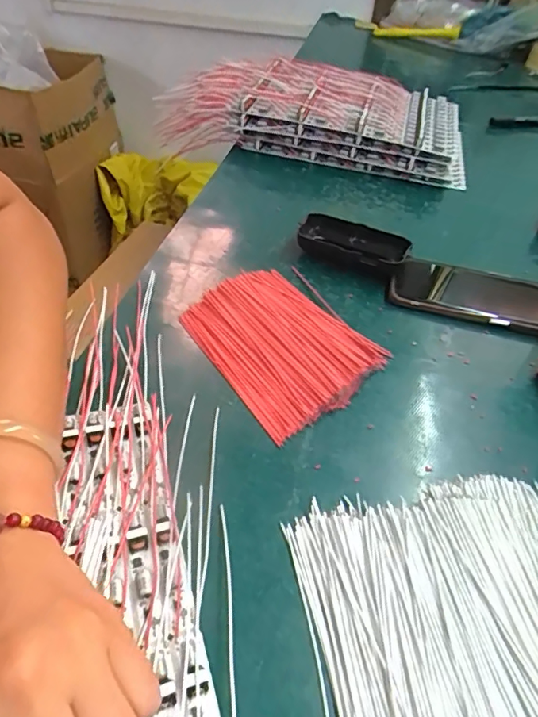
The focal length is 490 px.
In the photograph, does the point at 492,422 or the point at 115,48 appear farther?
the point at 115,48

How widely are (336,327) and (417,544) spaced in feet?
0.613

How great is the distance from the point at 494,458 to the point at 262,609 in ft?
0.628

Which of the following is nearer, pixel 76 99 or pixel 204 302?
pixel 204 302

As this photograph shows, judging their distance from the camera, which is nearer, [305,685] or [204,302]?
[305,685]

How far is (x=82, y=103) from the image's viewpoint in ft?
4.042

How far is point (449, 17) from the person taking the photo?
93.9cm

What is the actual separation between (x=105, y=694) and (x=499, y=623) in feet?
0.619

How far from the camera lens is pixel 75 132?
1214 millimetres

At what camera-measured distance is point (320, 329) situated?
0.398m

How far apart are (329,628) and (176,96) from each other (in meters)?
0.698

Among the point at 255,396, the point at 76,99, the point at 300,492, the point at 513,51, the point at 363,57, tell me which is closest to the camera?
the point at 300,492

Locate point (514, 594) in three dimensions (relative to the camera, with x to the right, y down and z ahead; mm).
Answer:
(129, 124, 257)

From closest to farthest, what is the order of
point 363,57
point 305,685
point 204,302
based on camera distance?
1. point 305,685
2. point 204,302
3. point 363,57

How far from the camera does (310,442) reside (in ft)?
1.110

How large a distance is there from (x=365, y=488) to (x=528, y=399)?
0.552ft

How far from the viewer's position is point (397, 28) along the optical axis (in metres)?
0.972

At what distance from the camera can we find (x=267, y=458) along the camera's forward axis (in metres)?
0.326

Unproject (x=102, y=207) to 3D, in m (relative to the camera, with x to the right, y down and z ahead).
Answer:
(-0.463, -0.421, 1.360)

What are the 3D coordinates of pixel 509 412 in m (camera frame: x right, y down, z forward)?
(0.183, 0.041, 0.373)

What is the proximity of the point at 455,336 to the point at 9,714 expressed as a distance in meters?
0.386

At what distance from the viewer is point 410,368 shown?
396 millimetres

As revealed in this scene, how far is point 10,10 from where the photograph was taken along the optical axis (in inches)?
50.33
